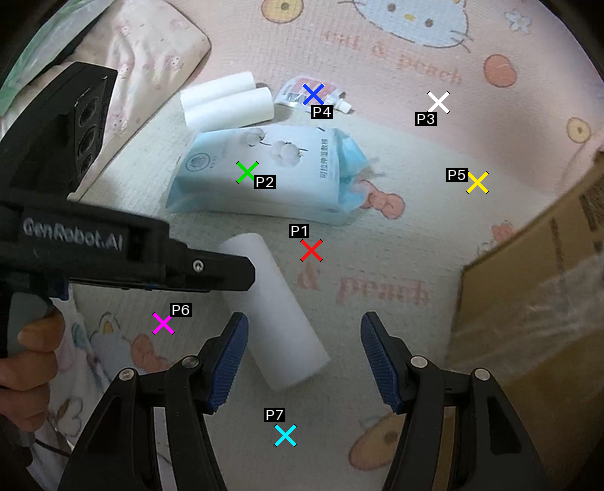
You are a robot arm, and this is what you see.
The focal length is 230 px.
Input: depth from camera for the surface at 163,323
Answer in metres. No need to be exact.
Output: 0.16 meters
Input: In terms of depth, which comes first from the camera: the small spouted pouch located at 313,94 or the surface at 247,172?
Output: the surface at 247,172
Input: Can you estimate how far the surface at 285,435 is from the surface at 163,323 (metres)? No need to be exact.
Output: 0.13 meters
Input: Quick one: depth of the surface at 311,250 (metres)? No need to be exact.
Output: 0.19 meters
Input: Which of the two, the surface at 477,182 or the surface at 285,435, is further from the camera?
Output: the surface at 477,182
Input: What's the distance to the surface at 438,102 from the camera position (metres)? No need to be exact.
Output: 0.24 meters
